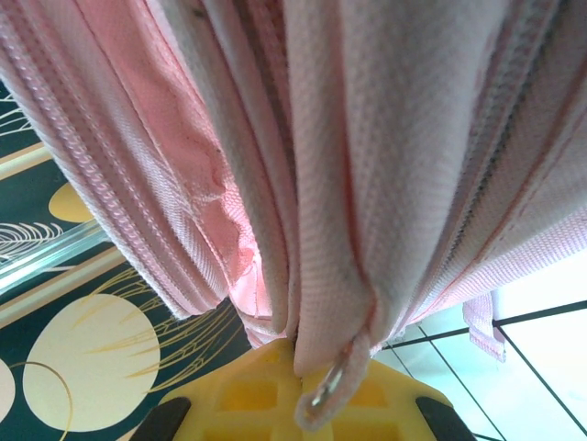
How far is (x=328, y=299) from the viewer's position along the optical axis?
0.069 metres

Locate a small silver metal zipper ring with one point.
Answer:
(329, 386)

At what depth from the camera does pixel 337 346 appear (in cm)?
7.4

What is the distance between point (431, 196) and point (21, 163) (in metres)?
0.687

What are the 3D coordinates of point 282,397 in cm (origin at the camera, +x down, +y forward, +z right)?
(3.1, 6.4, -0.2)

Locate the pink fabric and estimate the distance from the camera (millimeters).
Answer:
(366, 138), 56 millimeters

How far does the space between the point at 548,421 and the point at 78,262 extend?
0.839 meters

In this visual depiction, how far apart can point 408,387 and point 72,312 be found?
33.31 inches

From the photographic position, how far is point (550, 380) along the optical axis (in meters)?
0.212

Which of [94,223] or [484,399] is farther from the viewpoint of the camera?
[94,223]

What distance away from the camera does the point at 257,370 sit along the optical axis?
0.073m

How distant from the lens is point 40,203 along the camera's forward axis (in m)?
0.663

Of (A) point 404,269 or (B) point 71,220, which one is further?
(B) point 71,220

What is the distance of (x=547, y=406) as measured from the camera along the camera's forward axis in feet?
0.745

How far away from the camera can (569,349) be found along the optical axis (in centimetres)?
18.8

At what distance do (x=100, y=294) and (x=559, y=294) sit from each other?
80.6 centimetres

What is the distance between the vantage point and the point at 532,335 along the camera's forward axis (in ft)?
0.676

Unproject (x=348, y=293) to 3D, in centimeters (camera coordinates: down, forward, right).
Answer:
(1.3, 6.8, 1.0)

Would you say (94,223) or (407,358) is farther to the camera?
(94,223)
